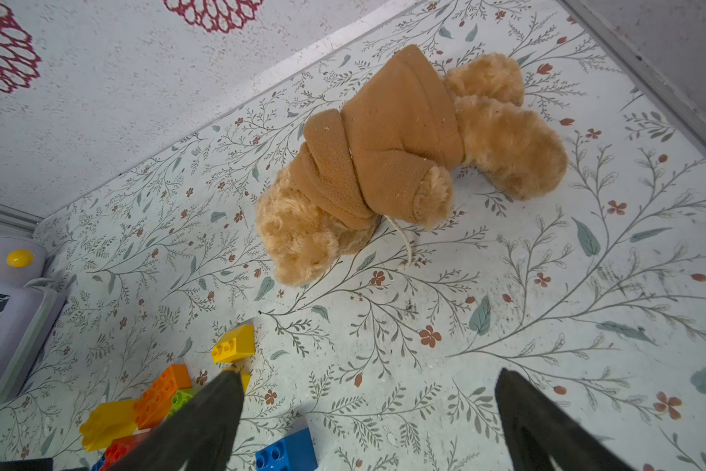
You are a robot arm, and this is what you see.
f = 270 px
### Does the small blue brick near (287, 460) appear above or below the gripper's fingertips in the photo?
below

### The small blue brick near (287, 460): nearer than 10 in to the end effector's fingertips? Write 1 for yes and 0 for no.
1

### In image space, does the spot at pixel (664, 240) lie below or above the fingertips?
above

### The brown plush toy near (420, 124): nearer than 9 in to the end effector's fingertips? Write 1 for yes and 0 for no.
1

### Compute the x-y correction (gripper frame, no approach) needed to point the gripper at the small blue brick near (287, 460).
left by 2.8 in; down by 6.6 in

